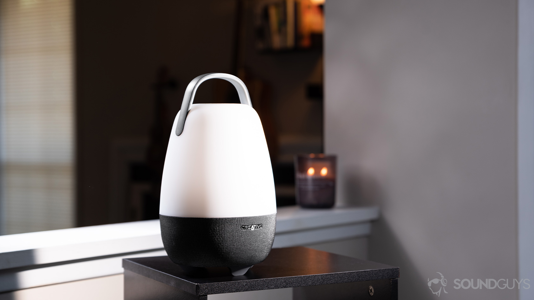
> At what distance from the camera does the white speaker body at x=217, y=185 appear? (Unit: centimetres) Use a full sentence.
The white speaker body at x=217, y=185 lies at roughly 87.3 centimetres from the camera.
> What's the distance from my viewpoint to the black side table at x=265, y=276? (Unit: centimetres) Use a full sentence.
The black side table at x=265, y=276 sits 90.0 centimetres from the camera.
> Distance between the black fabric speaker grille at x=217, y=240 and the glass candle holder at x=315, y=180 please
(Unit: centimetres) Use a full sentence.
A straight line from the black fabric speaker grille at x=217, y=240 to the glass candle holder at x=315, y=180 would be 52.7 centimetres long.
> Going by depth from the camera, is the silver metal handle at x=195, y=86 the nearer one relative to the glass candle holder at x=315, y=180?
yes
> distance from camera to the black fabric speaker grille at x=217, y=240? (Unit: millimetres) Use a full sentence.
The estimated depth of the black fabric speaker grille at x=217, y=240 from the camera is 873 millimetres.
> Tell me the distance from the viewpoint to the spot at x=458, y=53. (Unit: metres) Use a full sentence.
Looking through the camera, the spot at x=458, y=53 is about 1.258 metres away.
